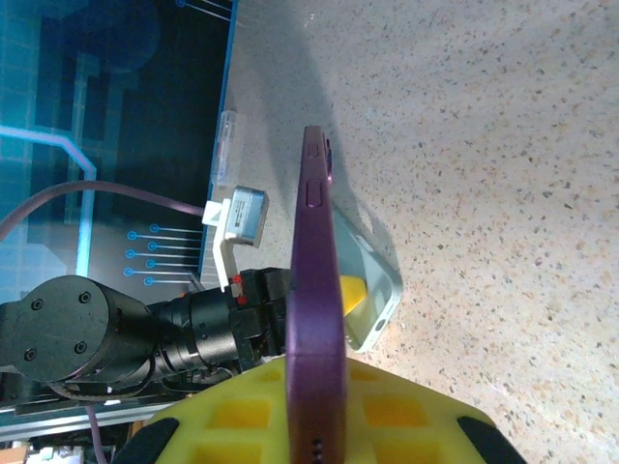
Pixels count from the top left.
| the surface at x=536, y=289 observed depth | 19 centimetres |
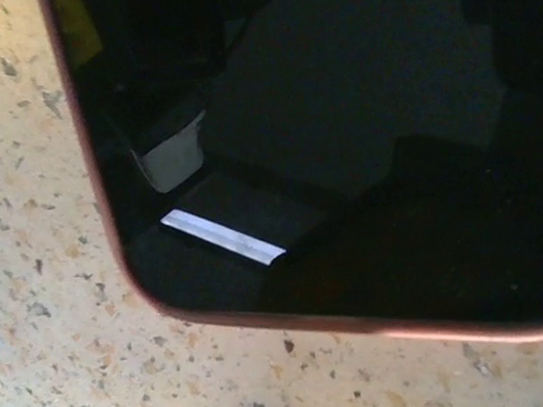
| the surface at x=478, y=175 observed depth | 7 centimetres |
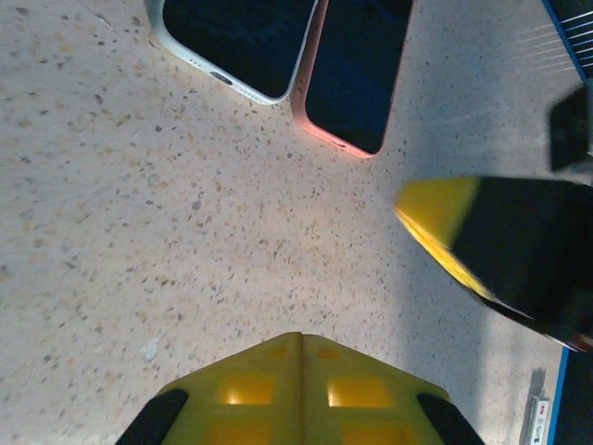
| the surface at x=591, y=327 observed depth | 14 centimetres |
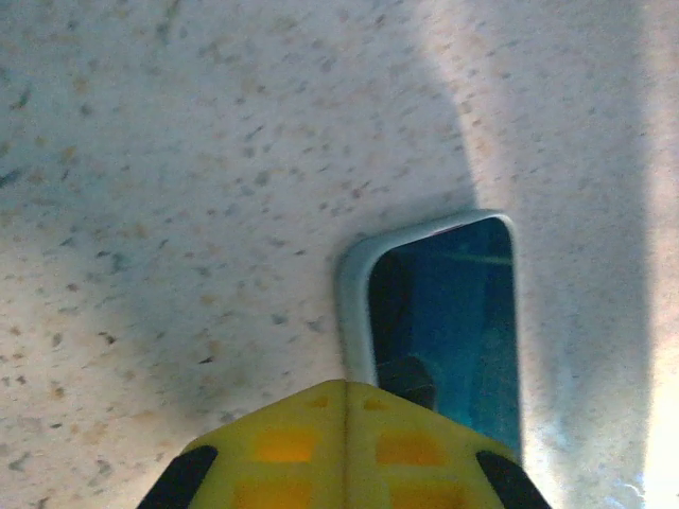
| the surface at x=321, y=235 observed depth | 11 centimetres |
